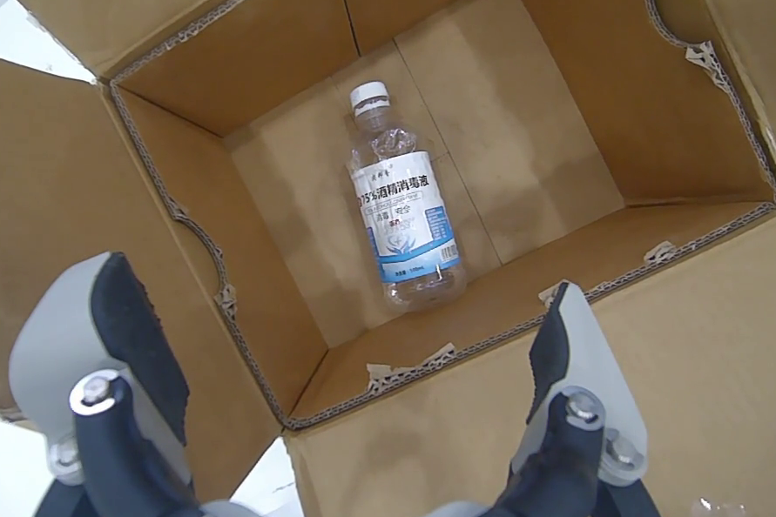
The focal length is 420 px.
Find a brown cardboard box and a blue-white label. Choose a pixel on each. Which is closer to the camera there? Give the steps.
Brown cardboard box: at (628, 21), depth ~ 24.3 cm
Blue-white label: at (403, 212), depth ~ 30.9 cm
Comparison: 24.3 < 30.9
Closer: brown cardboard box
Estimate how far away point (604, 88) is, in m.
0.302
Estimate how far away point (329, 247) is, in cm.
38.3
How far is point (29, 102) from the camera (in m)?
0.186
